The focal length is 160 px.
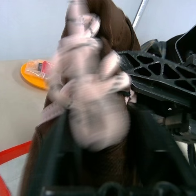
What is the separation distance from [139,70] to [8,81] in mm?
469

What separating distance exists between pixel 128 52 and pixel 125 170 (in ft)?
0.218

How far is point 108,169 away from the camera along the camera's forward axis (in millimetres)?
77

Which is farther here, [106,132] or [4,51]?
[4,51]

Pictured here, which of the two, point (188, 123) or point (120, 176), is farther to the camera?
point (188, 123)

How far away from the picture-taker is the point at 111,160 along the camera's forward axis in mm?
77

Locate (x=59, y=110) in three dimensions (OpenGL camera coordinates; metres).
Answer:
(-0.020, -0.007, -0.082)

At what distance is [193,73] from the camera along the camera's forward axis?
0.108 meters

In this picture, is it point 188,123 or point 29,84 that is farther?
point 29,84

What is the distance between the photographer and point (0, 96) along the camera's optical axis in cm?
39.9

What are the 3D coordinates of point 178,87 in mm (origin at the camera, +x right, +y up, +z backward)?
(47, 6, -95)

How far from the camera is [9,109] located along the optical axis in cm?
37.3

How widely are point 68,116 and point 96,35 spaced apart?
5.0cm

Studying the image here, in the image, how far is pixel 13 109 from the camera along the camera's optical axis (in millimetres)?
378

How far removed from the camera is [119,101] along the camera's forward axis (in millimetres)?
75

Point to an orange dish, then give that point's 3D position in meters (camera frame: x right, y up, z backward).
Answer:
[33,79], at (-0.196, 0.056, -0.483)

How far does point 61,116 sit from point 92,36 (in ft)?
0.155

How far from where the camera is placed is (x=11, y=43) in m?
0.620
